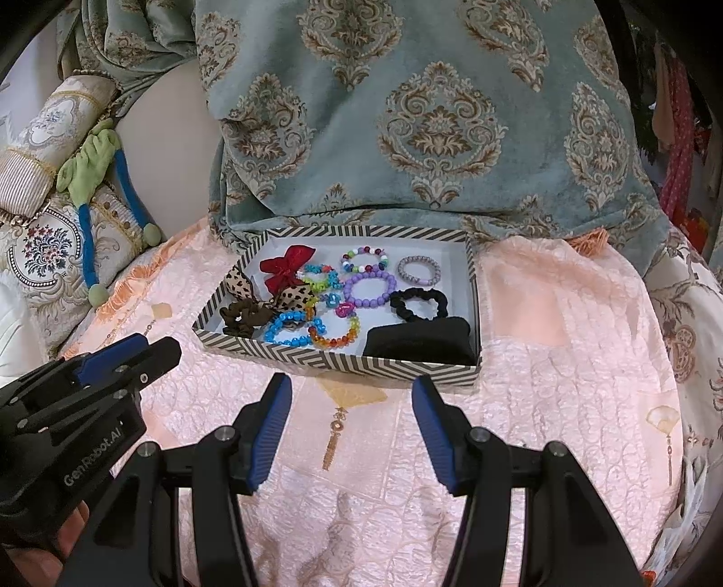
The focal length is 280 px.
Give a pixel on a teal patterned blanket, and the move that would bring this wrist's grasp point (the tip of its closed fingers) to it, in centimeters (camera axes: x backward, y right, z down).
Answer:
(429, 113), offset (-21.8, 12.7, -34.8)

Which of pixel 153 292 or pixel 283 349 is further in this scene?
pixel 153 292

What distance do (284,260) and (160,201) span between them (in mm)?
589

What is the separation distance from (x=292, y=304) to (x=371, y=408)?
0.155 metres

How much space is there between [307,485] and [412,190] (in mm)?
410

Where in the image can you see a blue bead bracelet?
(289, 327)

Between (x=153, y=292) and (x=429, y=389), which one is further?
(x=153, y=292)

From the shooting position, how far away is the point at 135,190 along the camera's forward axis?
630 millimetres

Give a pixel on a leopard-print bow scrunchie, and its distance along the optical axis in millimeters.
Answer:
[253,297], 338 millimeters

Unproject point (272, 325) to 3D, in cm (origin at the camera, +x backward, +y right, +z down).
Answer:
(-32.3, -9.2, 2.0)

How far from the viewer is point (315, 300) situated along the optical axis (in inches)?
12.68

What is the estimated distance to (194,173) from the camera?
56.2 cm

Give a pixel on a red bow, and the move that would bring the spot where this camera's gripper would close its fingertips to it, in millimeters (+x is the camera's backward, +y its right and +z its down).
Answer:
[283, 268], offset (-249, -94, -92)

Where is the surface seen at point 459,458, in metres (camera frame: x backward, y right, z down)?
(-0.068, 0.032, 0.044)

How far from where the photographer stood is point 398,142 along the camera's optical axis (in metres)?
0.371

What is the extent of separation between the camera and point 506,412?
0.683 feet

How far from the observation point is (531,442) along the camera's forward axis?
0.180 m

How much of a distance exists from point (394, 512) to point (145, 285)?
0.584m

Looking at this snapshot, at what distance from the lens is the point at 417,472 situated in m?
0.188

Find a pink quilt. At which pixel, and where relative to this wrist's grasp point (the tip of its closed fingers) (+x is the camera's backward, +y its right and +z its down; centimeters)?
[564,361], offset (-9.6, 22.9, 2.0)

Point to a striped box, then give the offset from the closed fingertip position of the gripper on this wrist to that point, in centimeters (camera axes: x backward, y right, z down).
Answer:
[334, 361], offset (-12.8, -1.5, 1.4)

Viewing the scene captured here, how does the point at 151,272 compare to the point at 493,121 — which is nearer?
the point at 493,121

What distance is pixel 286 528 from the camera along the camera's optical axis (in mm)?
164
